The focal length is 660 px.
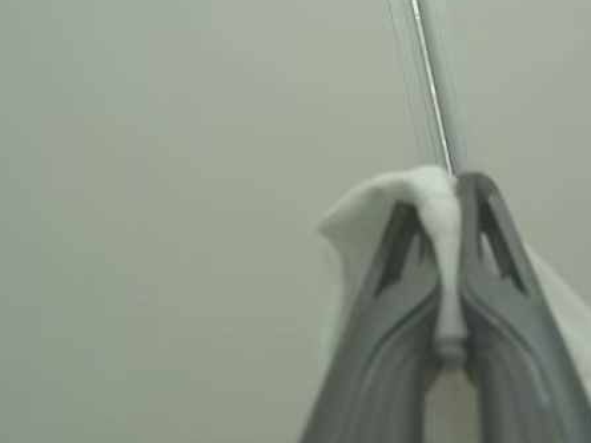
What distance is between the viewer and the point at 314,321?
2.281ft

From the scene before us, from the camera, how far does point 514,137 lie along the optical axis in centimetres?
74.5

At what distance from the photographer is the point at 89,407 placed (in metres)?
0.678

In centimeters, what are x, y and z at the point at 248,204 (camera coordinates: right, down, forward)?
(-4.6, -2.0, 71.3)

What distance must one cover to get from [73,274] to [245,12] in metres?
0.322

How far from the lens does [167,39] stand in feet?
2.420

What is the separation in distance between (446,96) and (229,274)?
311 mm

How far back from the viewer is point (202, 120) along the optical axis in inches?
28.56

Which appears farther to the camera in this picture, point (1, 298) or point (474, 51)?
point (474, 51)

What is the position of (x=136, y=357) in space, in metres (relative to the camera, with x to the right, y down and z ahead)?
(-0.143, 0.125, 0.687)

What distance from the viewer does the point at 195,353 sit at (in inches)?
27.08

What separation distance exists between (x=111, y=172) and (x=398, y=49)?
1.093ft

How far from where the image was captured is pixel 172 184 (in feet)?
2.341

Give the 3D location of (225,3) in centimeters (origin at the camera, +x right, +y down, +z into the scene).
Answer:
(-7.7, -24.5, 74.8)

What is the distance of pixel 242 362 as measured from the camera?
68.8 cm

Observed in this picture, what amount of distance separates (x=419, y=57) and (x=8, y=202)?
1.459 feet

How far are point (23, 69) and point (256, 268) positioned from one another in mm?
306

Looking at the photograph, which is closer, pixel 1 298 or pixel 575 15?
pixel 1 298

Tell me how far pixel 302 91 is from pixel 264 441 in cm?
36.1

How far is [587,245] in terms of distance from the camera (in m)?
0.725
